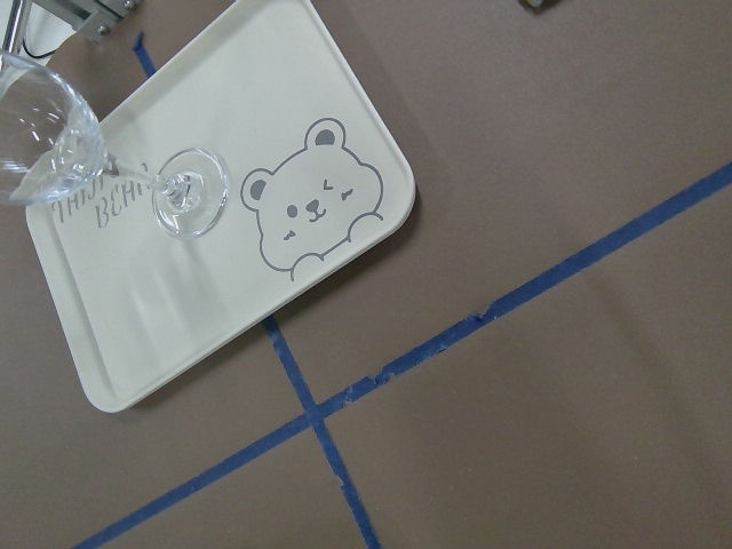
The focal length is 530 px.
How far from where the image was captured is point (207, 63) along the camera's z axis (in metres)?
0.42

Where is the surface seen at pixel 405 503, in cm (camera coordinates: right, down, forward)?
(2.4, 14.3, 32.7)

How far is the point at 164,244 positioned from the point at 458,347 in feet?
0.80

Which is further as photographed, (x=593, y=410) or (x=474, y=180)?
(x=474, y=180)

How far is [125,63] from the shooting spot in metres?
0.45

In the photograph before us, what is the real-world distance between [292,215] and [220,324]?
0.317ft

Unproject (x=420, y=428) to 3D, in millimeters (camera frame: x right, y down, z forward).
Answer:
(33, 97, 328)

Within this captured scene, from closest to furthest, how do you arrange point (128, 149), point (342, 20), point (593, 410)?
point (593, 410) → point (342, 20) → point (128, 149)

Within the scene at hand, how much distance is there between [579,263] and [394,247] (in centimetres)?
11.3

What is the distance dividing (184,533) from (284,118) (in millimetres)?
312

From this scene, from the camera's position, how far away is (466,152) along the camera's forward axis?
0.34m

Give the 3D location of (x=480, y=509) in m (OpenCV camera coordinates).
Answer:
(0.067, 0.139, 0.311)

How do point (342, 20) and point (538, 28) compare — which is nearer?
point (538, 28)

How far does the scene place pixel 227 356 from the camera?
38.6 centimetres

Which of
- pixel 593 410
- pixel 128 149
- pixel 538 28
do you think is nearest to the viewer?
pixel 593 410

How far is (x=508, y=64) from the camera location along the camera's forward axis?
1.086 feet

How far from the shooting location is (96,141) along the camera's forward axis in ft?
0.99

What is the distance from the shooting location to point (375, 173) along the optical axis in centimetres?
35.5

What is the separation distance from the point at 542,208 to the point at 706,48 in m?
0.12

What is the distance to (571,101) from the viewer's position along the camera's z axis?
0.32 meters

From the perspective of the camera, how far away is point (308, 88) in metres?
0.38

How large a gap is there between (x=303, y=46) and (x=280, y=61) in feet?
0.07

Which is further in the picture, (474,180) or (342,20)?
(342,20)
